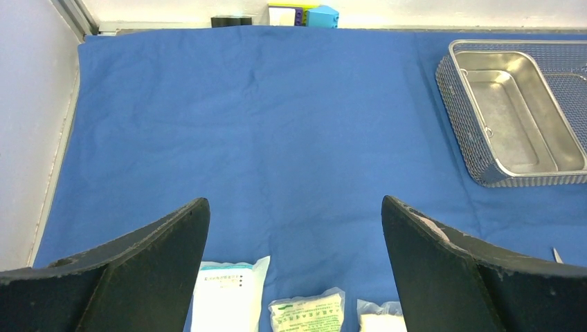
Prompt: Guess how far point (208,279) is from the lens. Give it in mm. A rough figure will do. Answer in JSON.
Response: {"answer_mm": 339}

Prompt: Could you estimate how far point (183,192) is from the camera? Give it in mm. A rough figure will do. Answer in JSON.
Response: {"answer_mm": 414}

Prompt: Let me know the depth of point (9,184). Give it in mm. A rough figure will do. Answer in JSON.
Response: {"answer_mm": 373}

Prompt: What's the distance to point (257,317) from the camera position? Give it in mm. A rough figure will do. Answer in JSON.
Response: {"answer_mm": 335}

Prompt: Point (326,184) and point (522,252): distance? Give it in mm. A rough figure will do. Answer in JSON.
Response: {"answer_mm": 296}

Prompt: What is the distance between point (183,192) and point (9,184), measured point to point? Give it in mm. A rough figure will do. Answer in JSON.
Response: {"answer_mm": 209}

